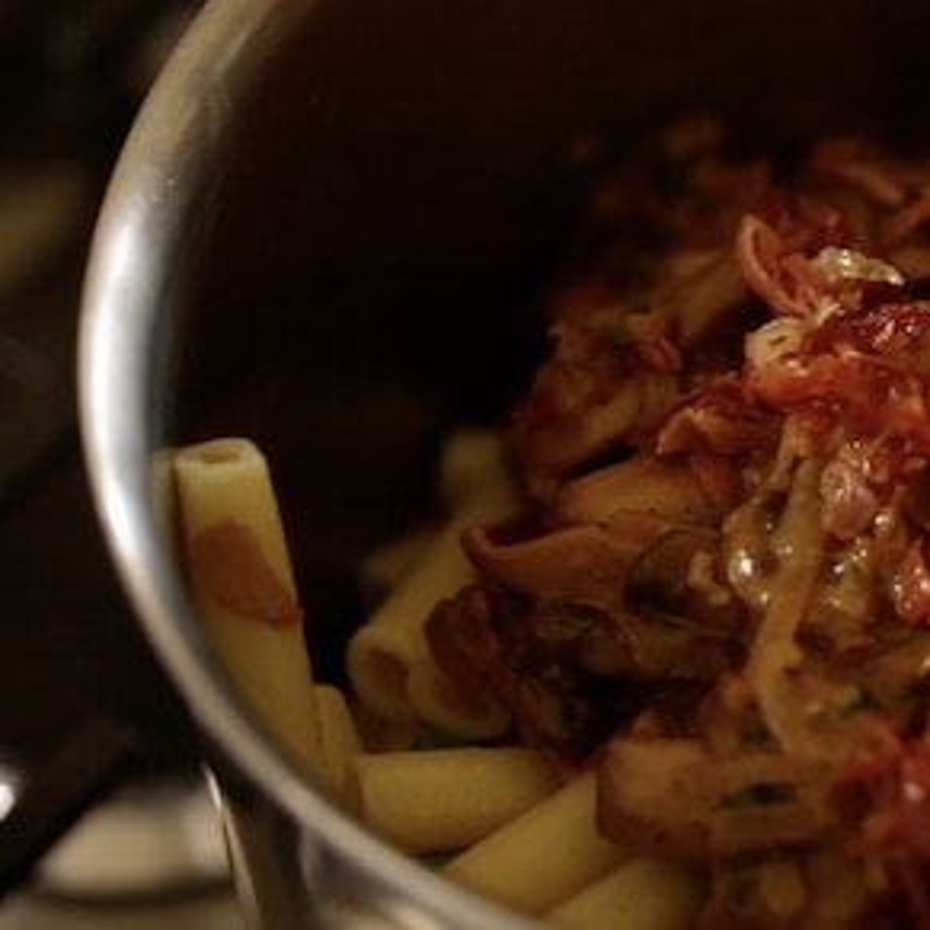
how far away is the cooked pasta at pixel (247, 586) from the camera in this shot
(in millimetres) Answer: Estimated at 486 millimetres.
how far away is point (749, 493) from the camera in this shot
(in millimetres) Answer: Estimated at 516 millimetres.
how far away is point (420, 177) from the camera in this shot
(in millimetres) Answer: Estimated at 559 millimetres.
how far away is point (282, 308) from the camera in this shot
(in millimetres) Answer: Estimated at 535 millimetres.
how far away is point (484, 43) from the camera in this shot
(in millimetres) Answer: Estimated at 556 millimetres.
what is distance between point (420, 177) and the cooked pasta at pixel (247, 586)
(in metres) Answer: Around 0.090 metres, point to point.
